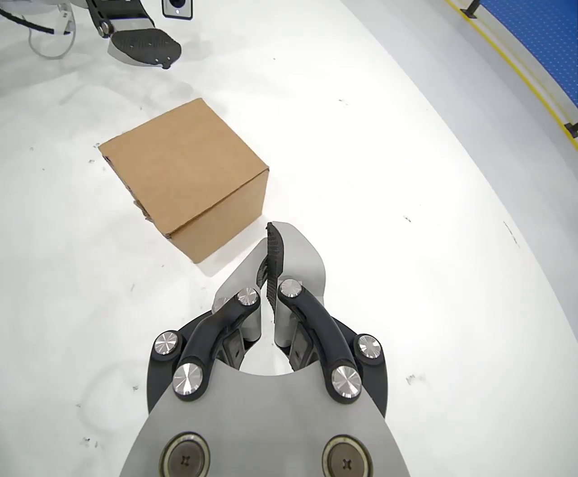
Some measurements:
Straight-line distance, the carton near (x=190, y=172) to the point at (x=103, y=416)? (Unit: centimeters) ~20.1 cm
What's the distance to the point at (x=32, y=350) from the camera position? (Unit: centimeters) ~17.3 cm
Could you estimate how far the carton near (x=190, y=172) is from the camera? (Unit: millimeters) ~140 mm
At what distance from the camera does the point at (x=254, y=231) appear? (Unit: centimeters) ~22.2 cm
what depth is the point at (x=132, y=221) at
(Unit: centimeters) ~21.3 cm
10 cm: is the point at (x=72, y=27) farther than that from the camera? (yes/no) yes
